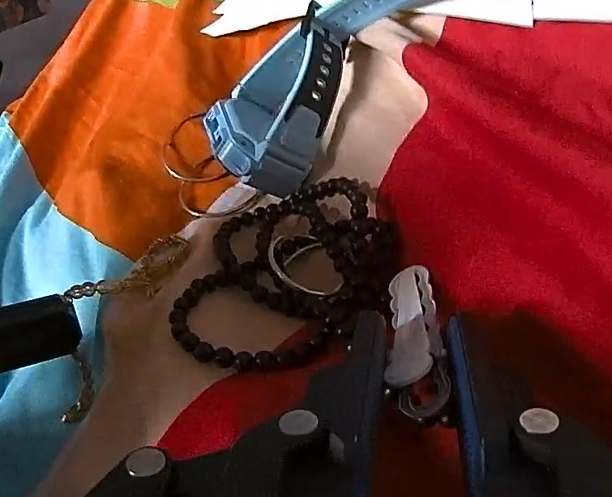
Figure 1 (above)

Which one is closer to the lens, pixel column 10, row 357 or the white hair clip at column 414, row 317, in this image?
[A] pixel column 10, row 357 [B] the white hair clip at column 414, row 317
B
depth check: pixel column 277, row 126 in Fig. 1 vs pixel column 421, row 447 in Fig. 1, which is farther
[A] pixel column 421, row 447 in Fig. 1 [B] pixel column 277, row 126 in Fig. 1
B
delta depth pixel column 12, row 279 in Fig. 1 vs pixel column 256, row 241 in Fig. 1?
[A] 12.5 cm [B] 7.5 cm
B
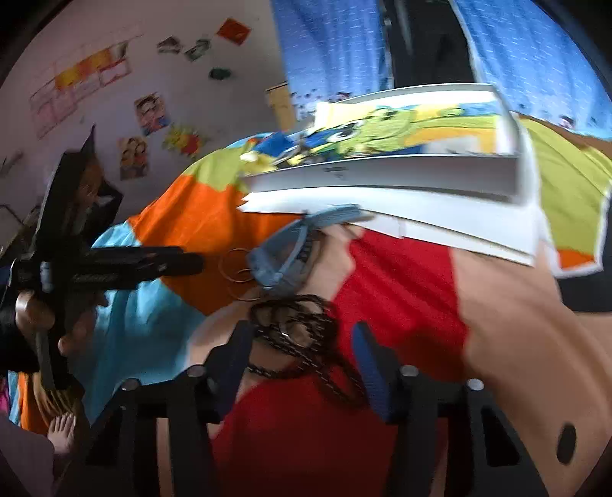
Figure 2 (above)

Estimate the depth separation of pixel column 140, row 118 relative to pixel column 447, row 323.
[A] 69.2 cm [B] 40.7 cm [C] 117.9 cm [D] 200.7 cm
C
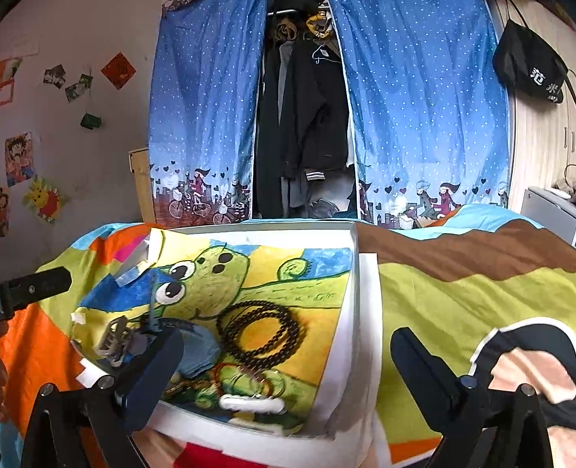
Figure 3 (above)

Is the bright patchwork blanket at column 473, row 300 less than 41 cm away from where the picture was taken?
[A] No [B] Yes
B
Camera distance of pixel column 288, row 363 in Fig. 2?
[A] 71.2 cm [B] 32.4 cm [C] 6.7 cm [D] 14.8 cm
D
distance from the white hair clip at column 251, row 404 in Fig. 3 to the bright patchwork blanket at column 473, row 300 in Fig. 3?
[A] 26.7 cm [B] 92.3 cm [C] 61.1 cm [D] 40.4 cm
A
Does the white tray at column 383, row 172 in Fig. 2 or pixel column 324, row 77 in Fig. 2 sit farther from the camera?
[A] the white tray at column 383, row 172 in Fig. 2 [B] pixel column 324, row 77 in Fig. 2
B
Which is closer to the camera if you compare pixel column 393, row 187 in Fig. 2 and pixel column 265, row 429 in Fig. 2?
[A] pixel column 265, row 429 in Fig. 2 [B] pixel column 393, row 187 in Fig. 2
A
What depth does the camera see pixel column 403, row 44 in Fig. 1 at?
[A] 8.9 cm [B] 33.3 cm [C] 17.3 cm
C
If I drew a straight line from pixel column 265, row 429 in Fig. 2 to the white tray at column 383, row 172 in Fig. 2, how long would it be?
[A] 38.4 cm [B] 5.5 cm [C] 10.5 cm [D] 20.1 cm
D
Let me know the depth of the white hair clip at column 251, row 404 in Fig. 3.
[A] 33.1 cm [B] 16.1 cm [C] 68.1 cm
B
